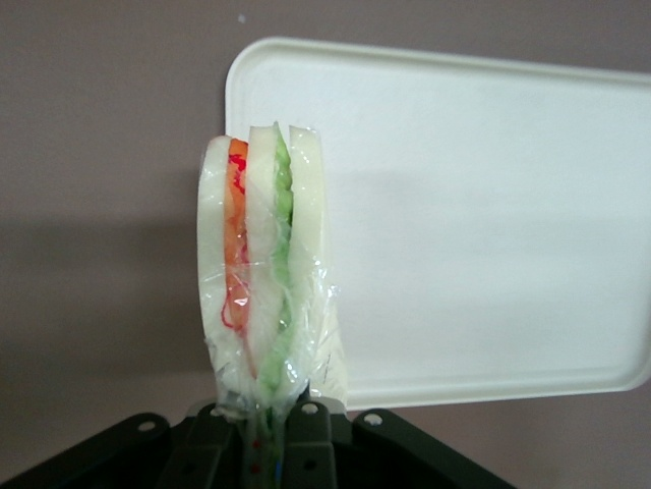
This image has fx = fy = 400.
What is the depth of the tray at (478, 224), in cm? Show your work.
Actual size ~ 28.1 cm
Opposite edges: (437, 54), (437, 403)
Size in the image = 403 - 54 = 349 px
Distance from the camera = focal length * actual size / size in the image = 400 * 28.1 / 349 = 32.2 cm
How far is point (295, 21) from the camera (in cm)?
26.7
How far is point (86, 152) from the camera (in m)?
0.26
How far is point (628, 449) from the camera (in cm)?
39.0
